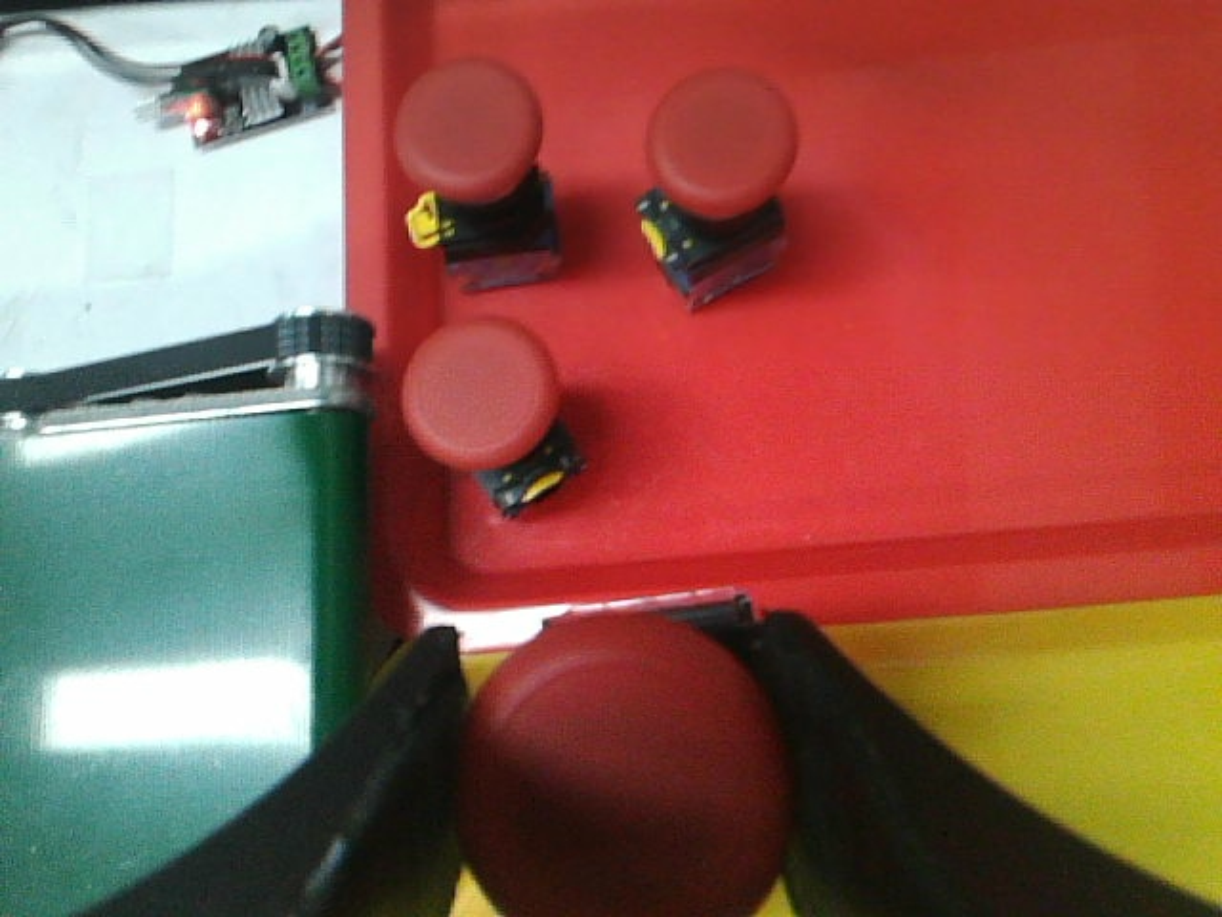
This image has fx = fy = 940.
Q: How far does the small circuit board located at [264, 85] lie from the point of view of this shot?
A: around 334 mm
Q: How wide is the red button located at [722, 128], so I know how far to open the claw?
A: around 37 mm
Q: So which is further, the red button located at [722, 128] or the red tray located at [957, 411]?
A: the red tray
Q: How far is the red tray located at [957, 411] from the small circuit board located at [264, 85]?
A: around 261 mm
